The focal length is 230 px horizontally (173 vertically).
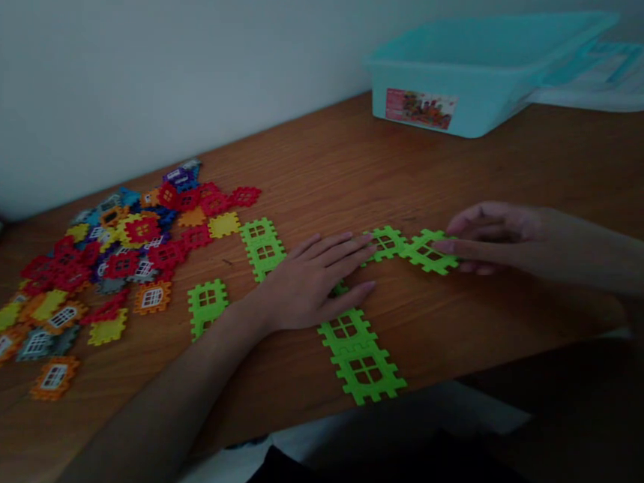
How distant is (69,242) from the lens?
36.5cm

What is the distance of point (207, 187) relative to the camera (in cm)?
39.9

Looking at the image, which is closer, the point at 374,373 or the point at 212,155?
the point at 374,373

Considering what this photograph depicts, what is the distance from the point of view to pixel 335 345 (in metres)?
0.25

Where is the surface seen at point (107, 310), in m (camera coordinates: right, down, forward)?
(-0.301, 0.129, 0.295)

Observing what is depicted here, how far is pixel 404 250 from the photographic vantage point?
0.894 feet

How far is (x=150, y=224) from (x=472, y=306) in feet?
1.48

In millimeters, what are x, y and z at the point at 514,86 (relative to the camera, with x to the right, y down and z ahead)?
(221, -241, 290)

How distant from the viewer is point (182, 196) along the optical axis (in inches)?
15.25

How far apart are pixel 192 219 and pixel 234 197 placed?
0.09 meters

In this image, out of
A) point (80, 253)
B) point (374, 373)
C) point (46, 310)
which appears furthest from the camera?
point (80, 253)

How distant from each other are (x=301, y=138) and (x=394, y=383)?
0.51 m

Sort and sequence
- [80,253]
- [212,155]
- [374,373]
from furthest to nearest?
[212,155] > [80,253] > [374,373]

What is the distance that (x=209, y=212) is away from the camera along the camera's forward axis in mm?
367

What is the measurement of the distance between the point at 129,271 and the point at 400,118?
0.56m

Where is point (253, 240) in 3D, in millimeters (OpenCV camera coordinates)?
(-101, -3, 326)

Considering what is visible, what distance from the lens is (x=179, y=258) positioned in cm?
32.5

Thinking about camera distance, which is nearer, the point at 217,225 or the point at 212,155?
the point at 217,225

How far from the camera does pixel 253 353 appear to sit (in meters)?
0.25

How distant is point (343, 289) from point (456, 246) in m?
0.12

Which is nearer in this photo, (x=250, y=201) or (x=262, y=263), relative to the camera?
(x=262, y=263)

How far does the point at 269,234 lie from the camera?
331 mm

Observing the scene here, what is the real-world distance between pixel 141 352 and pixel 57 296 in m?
0.20
